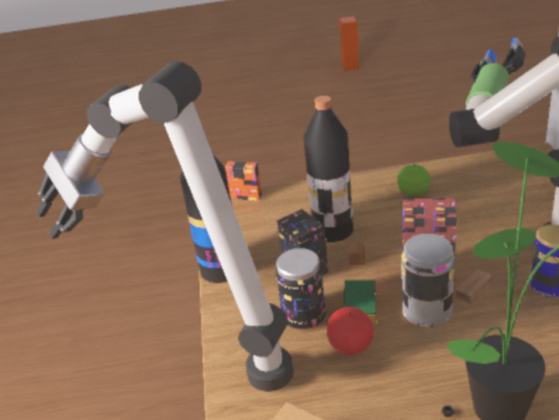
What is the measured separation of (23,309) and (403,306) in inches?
75.62

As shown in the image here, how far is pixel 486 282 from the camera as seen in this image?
132.7cm

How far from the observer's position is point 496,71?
4.700 ft

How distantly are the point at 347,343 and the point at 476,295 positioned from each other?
0.932 ft

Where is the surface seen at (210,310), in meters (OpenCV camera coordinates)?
(-0.132, 0.193, 1.366)

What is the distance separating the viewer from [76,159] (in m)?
1.124

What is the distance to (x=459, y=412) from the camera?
111.6 cm

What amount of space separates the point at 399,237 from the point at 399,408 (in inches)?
17.42

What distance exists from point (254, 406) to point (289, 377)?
76 mm

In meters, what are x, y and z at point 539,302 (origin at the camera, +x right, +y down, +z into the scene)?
(0.470, 0.167, 1.293)

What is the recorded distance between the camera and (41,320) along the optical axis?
2.693 metres

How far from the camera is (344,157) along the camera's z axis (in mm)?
1398

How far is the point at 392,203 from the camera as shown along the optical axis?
1.592m

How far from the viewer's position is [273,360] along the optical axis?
3.837ft

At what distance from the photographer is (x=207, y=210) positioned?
101.9 cm

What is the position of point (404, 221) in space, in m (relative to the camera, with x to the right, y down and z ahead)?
(0.223, 0.021, 1.271)
